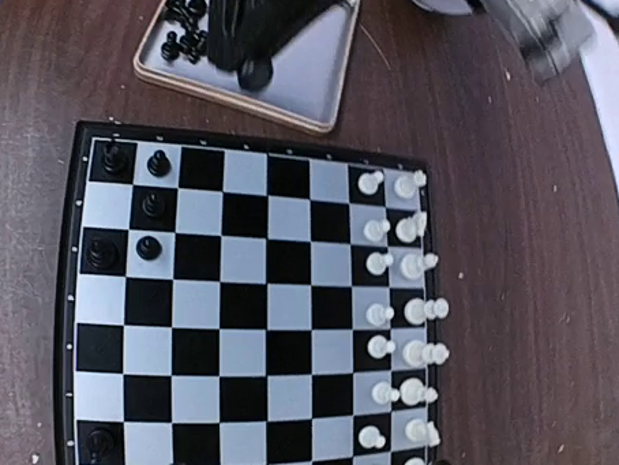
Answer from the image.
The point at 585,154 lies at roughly 49.1 cm from the camera.
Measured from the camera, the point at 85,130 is 29.4 cm away.
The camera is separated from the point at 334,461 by 30.0 cm.
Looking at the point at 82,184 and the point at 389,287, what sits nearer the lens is the point at 82,184.
